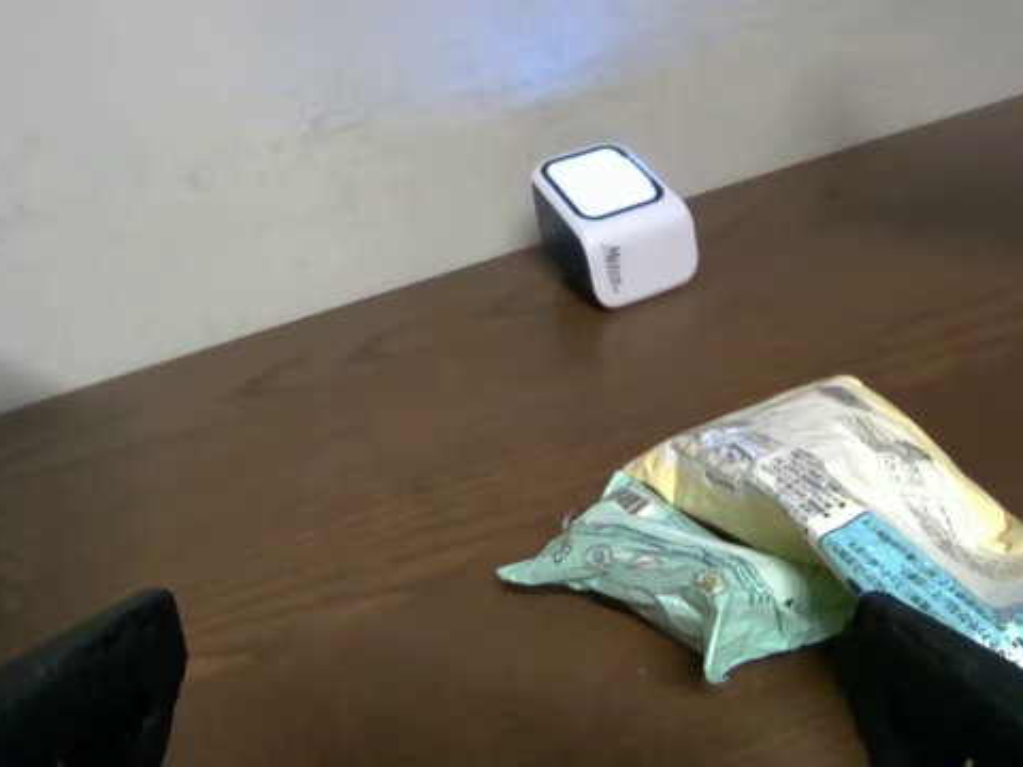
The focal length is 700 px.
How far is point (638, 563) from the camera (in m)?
0.263
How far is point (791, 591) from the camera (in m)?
0.243
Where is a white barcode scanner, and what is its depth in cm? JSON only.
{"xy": [616, 226], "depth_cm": 47.7}
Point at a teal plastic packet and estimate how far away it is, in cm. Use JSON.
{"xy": [749, 606], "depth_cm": 24.2}
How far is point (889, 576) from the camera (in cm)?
20.3
